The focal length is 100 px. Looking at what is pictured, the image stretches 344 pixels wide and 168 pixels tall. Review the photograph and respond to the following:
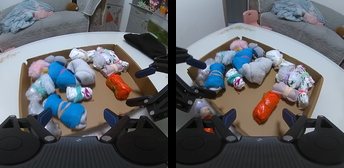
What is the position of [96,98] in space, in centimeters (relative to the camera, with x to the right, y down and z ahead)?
(3.0, 3.5, 23.4)

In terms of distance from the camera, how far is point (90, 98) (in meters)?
0.233

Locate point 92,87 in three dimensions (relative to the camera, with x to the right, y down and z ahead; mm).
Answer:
(23, 9, 253)

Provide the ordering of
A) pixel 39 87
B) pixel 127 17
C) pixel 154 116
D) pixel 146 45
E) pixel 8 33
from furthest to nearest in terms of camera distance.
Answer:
pixel 127 17
pixel 8 33
pixel 146 45
pixel 39 87
pixel 154 116

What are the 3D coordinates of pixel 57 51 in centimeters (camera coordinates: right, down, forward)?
(-8.1, -10.0, 27.8)

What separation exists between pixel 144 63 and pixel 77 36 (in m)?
0.337

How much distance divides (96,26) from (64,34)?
1.495ft

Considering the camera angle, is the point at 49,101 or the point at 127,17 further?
the point at 127,17

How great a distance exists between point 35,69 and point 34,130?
185 mm

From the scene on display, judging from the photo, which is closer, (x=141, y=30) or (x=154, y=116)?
(x=154, y=116)

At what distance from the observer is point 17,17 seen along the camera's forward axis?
0.757m

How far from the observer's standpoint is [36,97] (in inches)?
7.57

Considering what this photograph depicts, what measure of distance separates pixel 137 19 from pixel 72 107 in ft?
5.143

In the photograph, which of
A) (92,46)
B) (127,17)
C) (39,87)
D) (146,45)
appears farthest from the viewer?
(127,17)

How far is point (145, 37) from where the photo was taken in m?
0.378

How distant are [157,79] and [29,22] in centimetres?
127.7

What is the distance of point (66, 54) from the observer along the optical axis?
0.294 metres

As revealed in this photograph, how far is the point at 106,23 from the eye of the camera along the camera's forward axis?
52.52 inches

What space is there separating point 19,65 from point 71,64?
0.220m

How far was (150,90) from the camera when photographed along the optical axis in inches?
8.57

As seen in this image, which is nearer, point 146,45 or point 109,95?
point 109,95

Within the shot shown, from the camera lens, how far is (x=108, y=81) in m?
0.247

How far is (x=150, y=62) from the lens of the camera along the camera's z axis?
0.360m
